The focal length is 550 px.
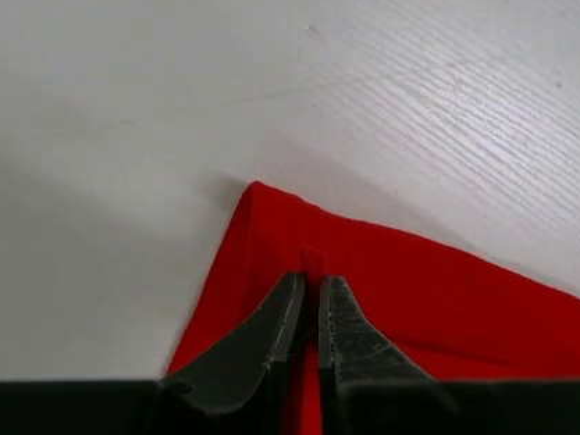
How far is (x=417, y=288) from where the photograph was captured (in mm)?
227

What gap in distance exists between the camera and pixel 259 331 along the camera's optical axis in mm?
100

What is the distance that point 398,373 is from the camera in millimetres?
79

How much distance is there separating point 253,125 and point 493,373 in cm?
15.0

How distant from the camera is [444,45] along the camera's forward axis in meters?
0.211

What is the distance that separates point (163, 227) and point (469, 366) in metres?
0.144

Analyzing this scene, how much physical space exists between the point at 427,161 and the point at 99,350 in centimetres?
15.0

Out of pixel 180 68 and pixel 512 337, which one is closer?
pixel 180 68

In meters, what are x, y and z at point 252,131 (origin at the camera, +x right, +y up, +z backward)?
(-0.014, 0.033, -0.209)

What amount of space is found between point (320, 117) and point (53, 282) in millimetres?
119

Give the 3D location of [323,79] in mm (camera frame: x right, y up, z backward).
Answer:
(13, 53, -209)

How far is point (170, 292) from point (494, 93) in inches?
5.98

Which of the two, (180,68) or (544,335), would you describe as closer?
(180,68)

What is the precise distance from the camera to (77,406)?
0.111 ft

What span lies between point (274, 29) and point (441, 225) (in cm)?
10.2

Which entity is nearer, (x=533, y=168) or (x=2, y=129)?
(x=2, y=129)

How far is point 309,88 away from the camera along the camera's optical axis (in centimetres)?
20.9

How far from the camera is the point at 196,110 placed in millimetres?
206

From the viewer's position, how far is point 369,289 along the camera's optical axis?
8.81 inches

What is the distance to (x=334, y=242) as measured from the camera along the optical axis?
21.8 centimetres

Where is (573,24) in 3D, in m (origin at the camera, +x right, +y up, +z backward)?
(0.116, 0.079, -0.214)
